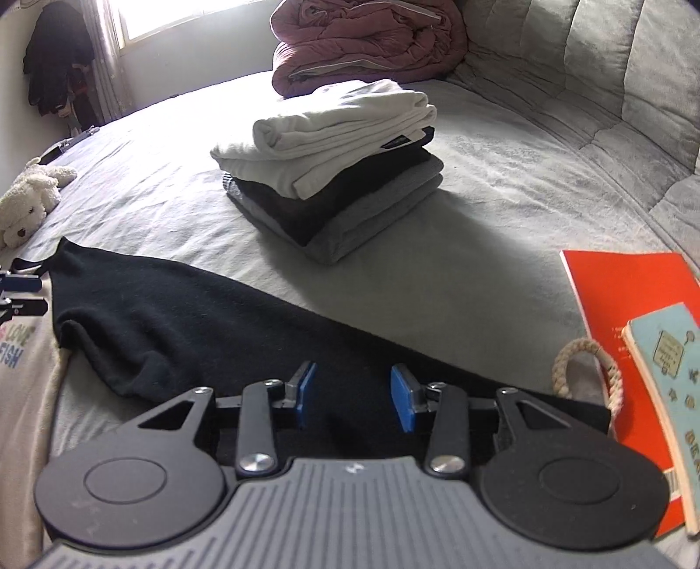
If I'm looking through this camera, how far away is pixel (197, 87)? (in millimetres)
It's 1899 millimetres away.
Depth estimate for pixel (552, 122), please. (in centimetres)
38.3 centimetres.
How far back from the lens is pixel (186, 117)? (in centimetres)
Around 72.1 centimetres.
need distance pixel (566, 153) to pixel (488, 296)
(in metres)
My estimate is 0.291 metres.
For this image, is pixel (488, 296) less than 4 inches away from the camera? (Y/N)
N
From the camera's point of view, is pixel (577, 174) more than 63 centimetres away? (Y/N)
N
